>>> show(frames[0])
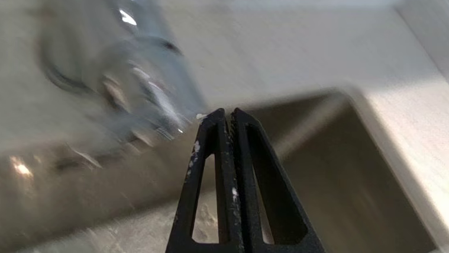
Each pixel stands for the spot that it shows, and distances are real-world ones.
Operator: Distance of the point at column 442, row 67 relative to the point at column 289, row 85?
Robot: About 255 mm.
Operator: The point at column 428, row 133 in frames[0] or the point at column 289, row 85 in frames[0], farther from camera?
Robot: The point at column 428, row 133 in frames[0].
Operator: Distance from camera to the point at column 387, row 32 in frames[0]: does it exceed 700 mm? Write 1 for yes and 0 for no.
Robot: 0
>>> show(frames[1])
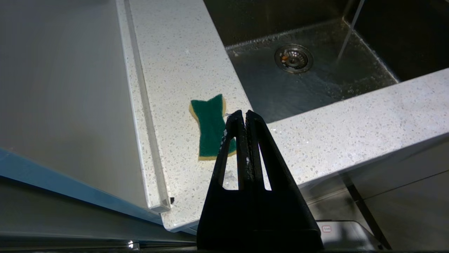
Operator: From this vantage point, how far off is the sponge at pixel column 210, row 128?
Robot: About 334 mm.
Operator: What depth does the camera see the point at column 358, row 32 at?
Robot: About 734 mm.
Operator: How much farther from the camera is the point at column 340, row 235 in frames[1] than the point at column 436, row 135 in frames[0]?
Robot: 478 mm.
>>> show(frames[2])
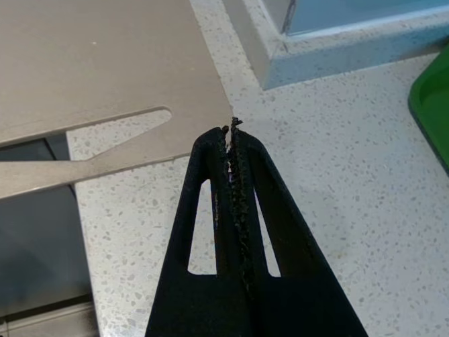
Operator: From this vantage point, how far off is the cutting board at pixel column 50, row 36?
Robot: About 384 mm.
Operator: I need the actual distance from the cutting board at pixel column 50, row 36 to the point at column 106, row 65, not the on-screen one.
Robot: About 64 mm.
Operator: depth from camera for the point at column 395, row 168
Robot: About 357 mm.
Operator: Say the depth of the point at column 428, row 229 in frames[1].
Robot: About 710 mm.
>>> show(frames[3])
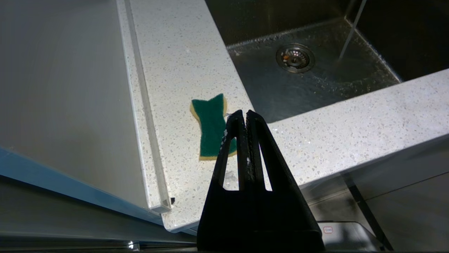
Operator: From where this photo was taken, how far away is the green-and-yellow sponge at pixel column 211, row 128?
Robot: About 335 mm.
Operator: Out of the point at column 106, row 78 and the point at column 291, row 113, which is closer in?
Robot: The point at column 106, row 78.
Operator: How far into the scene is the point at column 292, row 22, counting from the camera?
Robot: About 735 mm.
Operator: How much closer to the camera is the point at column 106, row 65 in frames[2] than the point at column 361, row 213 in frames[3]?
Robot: 676 mm.
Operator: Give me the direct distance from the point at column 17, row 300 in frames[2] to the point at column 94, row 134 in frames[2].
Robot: About 750 mm.
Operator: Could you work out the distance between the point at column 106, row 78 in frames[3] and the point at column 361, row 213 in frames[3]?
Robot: About 1184 mm.
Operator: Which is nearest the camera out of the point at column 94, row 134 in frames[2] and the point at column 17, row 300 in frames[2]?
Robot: The point at column 94, row 134 in frames[2].
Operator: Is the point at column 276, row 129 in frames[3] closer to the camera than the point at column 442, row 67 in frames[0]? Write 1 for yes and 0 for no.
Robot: 1
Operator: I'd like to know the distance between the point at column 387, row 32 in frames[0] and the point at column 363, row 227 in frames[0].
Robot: About 228 mm.
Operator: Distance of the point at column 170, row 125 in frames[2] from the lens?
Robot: About 353 mm.
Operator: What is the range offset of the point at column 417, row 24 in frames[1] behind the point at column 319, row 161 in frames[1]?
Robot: About 260 mm.
